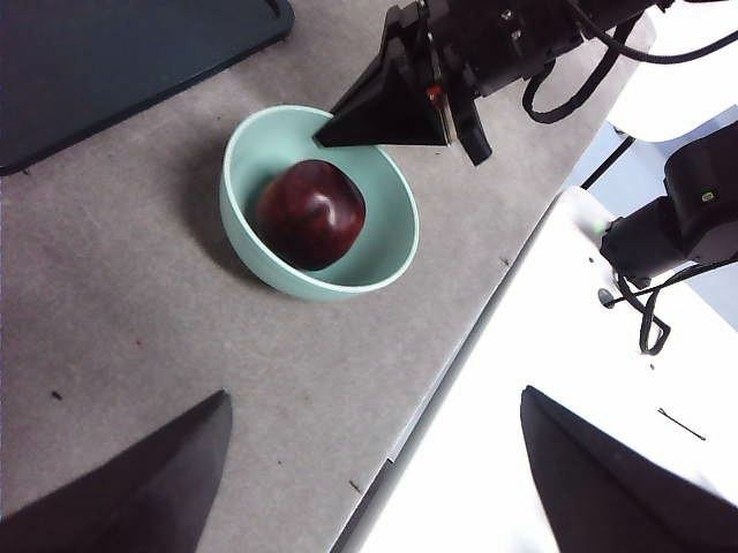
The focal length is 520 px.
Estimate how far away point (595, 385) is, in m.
0.419
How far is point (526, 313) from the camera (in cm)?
41.6
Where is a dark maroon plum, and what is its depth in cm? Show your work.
Location: (311, 210)
Endpoints: (275, 179), (347, 250)
Span in pixels = √((347 - 275)² + (250 - 179)²) = 101 px
Physical span ≈ 5.8 cm
Depth = focal length · physical span / span in pixels = 520 · 5.8 / 101 = 29.9 cm
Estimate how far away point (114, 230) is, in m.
0.290
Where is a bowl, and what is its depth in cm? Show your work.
Location: (272, 138)
Endpoints: (220, 202), (414, 202)
Span in pixels = 414 - 220 = 194 px
Physical span ≈ 11.7 cm
Depth = focal length · physical span / span in pixels = 520 · 11.7 / 194 = 31.4 cm
